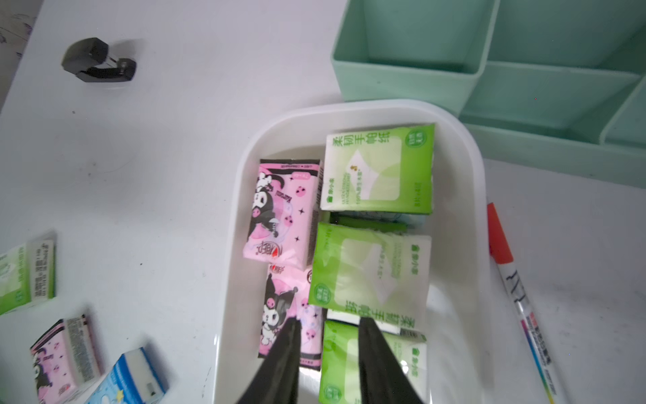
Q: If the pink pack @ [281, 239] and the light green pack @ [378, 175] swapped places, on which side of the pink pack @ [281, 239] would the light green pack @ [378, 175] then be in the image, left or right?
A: left
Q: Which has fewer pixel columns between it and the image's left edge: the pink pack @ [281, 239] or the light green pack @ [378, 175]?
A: the pink pack
